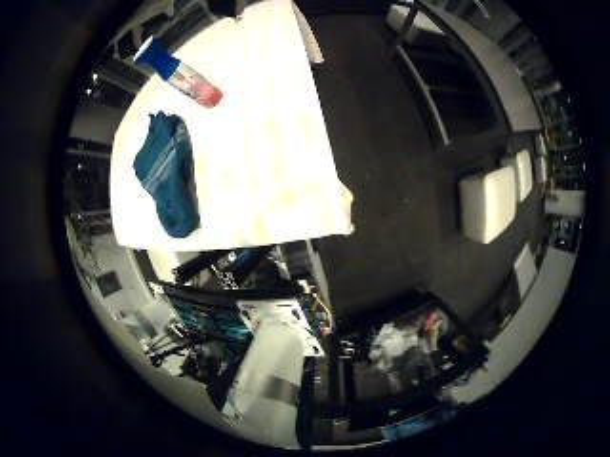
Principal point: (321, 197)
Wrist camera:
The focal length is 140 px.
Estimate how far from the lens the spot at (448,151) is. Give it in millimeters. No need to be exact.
908 mm.
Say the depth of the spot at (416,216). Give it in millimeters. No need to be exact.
897 mm.
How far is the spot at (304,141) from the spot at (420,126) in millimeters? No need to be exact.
1084 mm.
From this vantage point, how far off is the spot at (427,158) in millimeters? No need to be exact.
909 mm.
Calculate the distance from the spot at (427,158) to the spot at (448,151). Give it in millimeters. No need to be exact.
256 mm.
